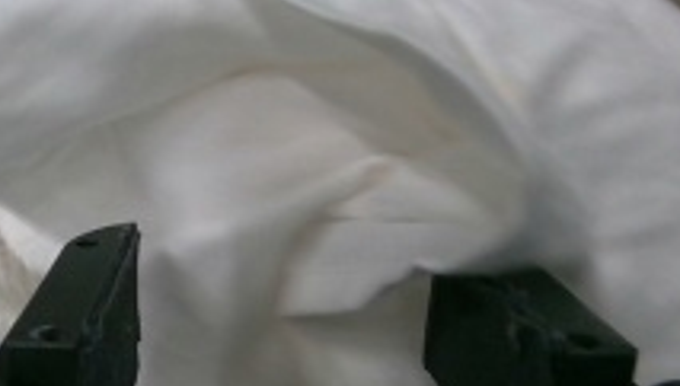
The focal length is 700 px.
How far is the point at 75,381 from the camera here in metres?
0.07

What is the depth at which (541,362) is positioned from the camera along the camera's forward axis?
7.6 centimetres

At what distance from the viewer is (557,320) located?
0.08 m

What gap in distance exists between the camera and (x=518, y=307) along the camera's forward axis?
3.31 inches

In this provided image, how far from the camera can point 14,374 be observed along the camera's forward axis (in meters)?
0.07
